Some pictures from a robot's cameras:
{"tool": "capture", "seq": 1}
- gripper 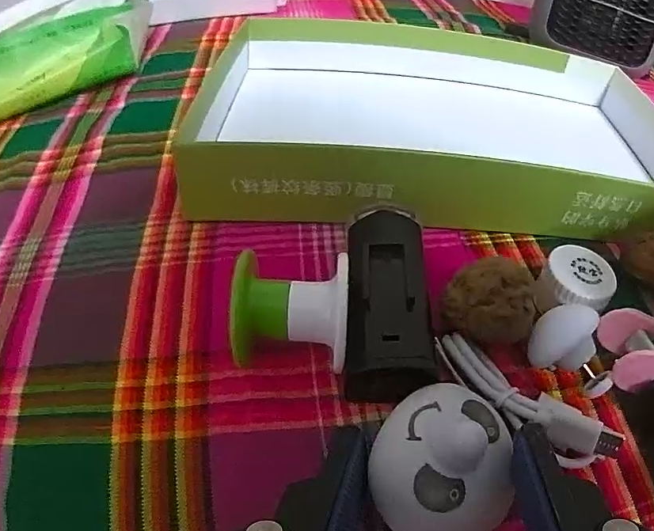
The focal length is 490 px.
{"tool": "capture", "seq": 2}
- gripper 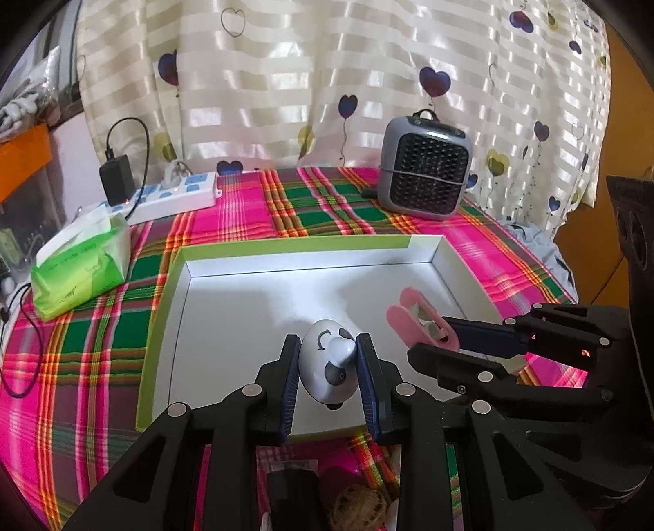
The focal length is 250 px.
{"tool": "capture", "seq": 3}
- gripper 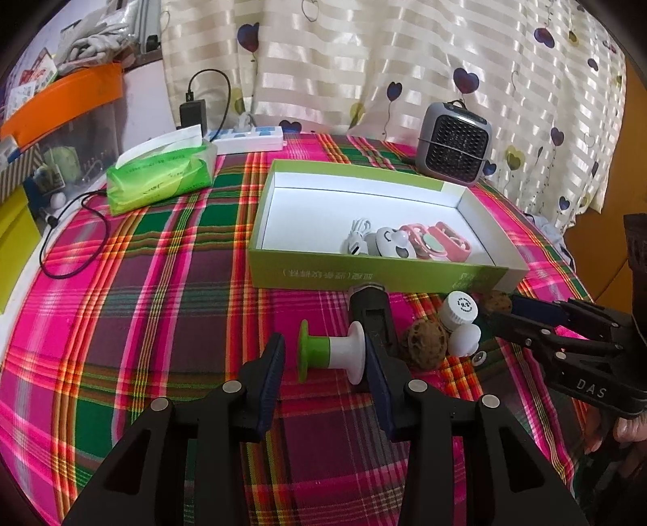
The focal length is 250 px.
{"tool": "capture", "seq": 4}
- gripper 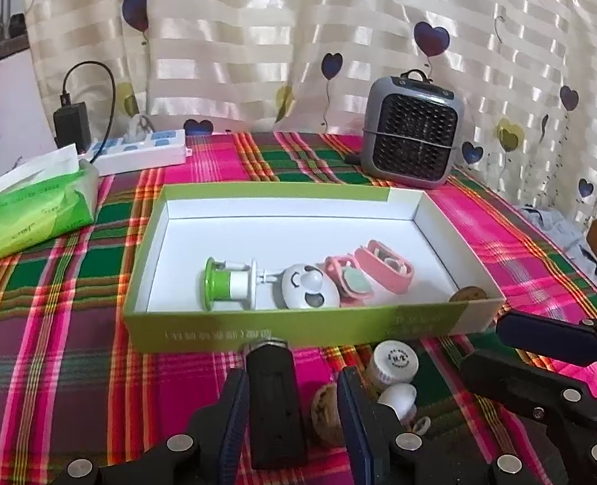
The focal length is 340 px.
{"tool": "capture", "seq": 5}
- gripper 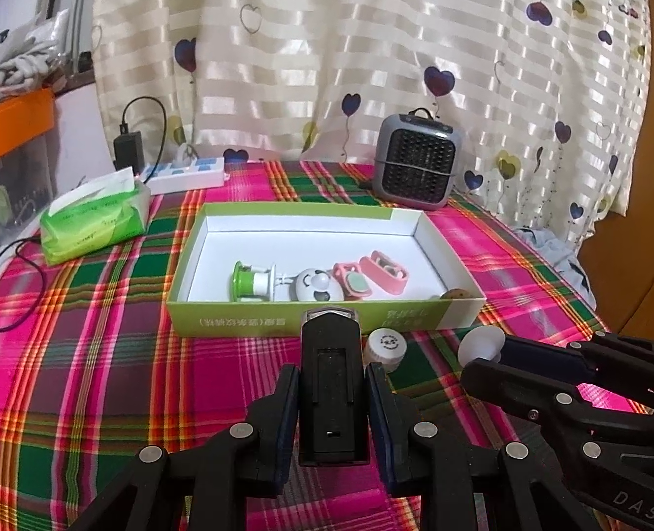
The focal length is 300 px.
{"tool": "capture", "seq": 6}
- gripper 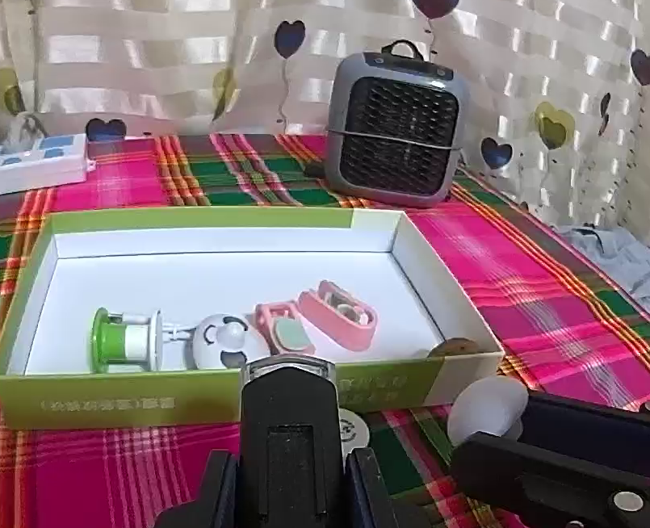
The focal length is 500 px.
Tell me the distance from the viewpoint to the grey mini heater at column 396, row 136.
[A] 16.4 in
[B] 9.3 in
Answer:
[A] 16.4 in
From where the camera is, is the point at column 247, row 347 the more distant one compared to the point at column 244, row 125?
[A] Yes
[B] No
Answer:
[B] No
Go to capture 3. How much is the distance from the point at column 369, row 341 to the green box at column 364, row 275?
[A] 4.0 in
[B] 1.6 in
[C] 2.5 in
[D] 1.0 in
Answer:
[C] 2.5 in
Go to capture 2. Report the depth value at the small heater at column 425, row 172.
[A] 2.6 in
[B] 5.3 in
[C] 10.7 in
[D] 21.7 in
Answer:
[C] 10.7 in
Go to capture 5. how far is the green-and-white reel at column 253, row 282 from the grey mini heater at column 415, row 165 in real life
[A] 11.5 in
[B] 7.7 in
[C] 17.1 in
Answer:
[A] 11.5 in
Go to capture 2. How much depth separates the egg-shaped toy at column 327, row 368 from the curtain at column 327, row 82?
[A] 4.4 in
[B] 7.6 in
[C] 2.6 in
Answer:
[B] 7.6 in
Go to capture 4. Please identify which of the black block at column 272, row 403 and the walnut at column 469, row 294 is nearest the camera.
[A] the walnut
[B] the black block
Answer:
[B] the black block
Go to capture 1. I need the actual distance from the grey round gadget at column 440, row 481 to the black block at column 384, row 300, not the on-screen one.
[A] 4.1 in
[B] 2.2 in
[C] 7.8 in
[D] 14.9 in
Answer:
[B] 2.2 in
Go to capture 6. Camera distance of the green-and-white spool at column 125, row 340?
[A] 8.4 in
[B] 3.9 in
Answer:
[A] 8.4 in
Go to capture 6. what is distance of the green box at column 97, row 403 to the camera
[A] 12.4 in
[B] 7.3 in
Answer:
[B] 7.3 in
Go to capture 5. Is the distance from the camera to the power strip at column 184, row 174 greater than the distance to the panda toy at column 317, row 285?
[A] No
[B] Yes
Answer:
[B] Yes
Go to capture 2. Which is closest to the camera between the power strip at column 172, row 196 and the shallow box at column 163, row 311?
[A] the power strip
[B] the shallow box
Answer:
[B] the shallow box
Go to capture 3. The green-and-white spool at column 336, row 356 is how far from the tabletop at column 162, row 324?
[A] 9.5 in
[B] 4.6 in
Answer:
[B] 4.6 in
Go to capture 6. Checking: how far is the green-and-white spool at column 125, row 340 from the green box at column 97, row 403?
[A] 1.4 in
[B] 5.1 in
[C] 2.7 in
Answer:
[A] 1.4 in
